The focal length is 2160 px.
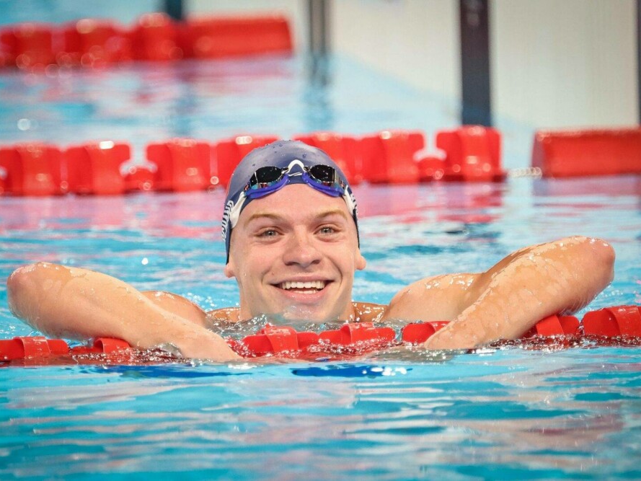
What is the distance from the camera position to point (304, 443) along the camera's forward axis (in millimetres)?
5504

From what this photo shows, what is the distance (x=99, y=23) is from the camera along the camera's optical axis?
43.4 metres

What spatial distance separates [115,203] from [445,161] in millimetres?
3483

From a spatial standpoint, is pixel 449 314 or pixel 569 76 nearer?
pixel 449 314

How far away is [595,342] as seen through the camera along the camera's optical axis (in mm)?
7684

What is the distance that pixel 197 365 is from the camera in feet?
23.3

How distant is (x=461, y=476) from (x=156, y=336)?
2.53m

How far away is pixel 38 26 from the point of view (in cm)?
4326

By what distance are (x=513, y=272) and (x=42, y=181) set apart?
40.8 ft

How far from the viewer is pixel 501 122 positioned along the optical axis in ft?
85.2

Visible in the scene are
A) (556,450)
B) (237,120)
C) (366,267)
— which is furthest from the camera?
(237,120)

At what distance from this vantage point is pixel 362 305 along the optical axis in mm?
8946

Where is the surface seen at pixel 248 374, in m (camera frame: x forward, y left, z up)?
(6.97, 0.23, -0.43)

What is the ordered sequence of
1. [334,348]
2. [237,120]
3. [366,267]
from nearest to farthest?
[334,348], [366,267], [237,120]

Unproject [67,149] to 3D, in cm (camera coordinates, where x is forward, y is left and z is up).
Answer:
(1985, 232, 83)

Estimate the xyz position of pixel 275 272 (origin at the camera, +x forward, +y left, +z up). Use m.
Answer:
(7.78, 0.16, -0.12)

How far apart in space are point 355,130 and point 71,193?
23.2 feet

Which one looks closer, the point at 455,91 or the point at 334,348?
the point at 334,348

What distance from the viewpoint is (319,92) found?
1292 inches

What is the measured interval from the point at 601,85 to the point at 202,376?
1448 centimetres

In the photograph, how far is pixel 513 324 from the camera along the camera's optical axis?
7475 millimetres

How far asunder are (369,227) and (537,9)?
29.1ft

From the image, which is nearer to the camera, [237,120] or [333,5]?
[237,120]
